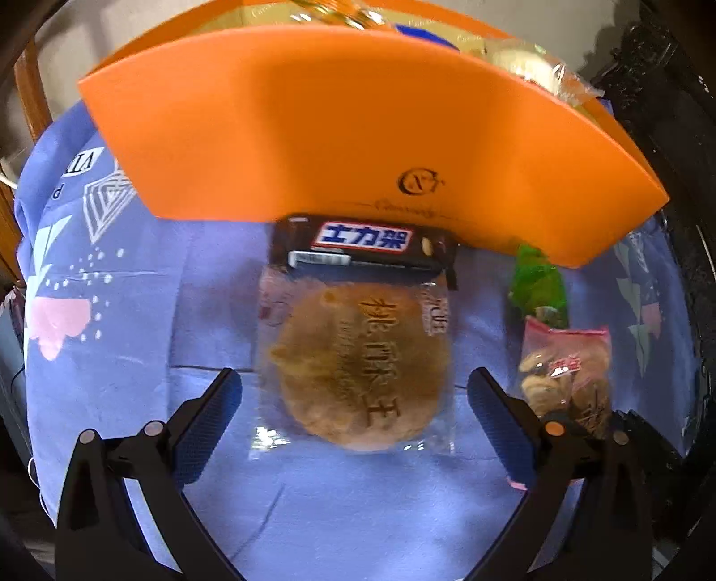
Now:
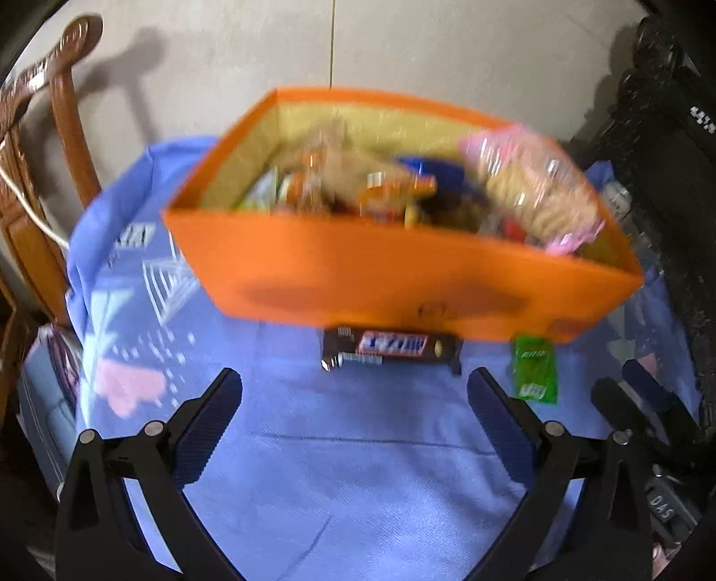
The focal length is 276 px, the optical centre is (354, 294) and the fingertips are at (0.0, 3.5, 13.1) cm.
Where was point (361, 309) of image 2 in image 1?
[323, 184]
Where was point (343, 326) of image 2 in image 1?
[298, 216]
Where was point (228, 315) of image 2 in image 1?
[163, 220]
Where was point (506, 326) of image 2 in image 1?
[512, 226]
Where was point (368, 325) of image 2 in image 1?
[332, 216]
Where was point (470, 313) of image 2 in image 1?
[467, 195]
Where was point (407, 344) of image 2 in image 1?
[383, 239]
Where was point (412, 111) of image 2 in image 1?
[394, 9]
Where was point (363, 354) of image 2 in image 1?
[323, 251]
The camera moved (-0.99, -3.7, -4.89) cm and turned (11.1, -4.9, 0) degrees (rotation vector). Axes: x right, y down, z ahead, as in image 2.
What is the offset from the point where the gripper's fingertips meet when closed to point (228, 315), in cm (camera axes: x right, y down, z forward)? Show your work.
In image 1: (163, 220)
Lens distortion: too large to triangulate
Estimated depth ≈ 21.3 cm
Right of the camera ≈ -10.5 cm
Down from the camera ≈ 1.8 cm
From the fingertips = (right, down, depth) - fingertips = (-10.5, 1.8, 21.3) - (0.0, 3.5, 13.1) = (-10.5, -1.7, 8.2) cm
Between the fingers? no
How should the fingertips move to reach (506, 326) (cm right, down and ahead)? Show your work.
In image 1: (512, 226)
Lens distortion: too large to triangulate
Estimated depth ≈ 18.5 cm
Right of the camera ≈ 11.6 cm
Down from the camera ≈ 2.5 cm
From the fingertips = (right, down, depth) - fingertips = (11.6, 2.5, 18.5) - (0.0, 3.5, 13.1) = (11.6, -1.0, 5.4) cm
Between the fingers? no
